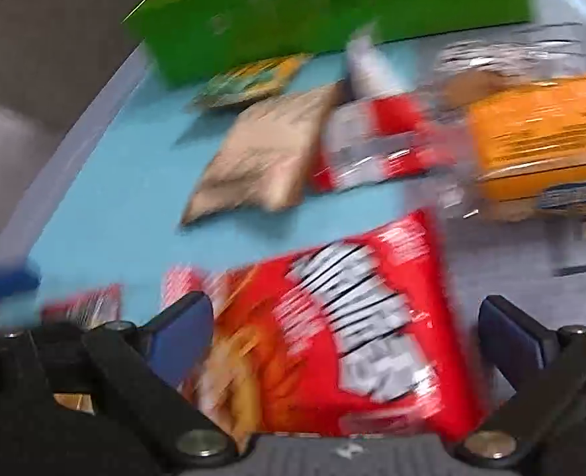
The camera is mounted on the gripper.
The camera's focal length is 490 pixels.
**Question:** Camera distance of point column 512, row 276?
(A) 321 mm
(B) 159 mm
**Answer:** B

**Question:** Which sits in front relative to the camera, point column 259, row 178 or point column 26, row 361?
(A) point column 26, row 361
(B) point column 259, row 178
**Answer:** A

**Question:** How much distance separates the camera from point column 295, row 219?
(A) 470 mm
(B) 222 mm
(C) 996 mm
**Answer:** B

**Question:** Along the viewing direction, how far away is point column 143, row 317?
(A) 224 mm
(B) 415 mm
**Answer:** A

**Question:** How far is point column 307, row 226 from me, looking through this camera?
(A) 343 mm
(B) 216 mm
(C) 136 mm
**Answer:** B

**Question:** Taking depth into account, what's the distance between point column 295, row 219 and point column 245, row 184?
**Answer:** 28 mm

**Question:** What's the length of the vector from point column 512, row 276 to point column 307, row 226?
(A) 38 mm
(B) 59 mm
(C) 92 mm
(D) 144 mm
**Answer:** C

